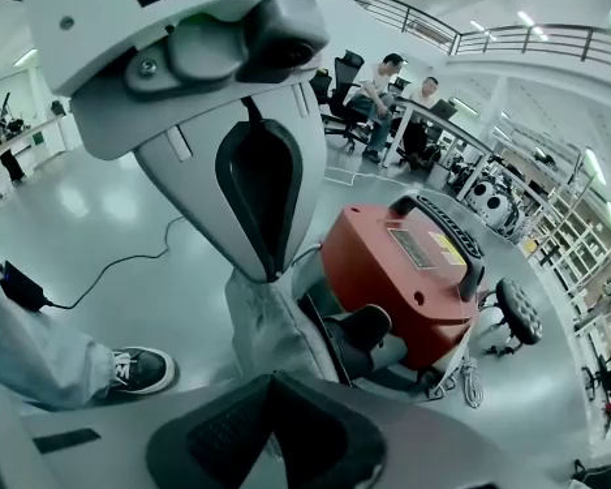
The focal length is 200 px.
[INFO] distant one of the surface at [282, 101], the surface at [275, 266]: the surface at [275, 266]
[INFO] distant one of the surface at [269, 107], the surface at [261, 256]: the surface at [261, 256]
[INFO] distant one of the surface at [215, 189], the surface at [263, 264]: the surface at [263, 264]
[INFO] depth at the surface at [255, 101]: 9.0 cm
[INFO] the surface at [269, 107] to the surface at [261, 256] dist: 8.4 cm
